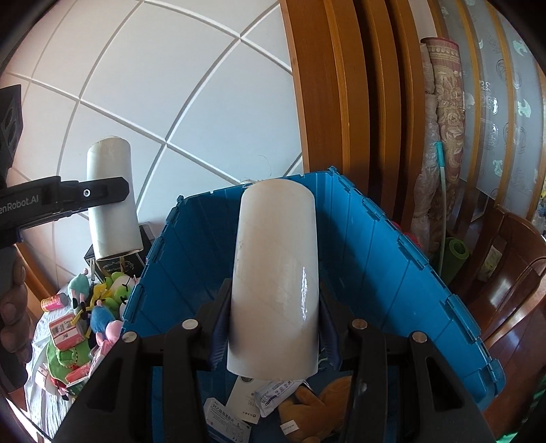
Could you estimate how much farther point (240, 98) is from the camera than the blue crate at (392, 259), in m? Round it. 0.29
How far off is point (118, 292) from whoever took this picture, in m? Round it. 0.52
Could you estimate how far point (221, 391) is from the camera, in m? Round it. 0.34
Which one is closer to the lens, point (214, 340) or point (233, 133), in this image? point (214, 340)
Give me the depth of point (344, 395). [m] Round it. 0.26
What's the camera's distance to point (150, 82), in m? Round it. 0.46
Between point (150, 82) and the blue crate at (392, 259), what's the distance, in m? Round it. 0.79
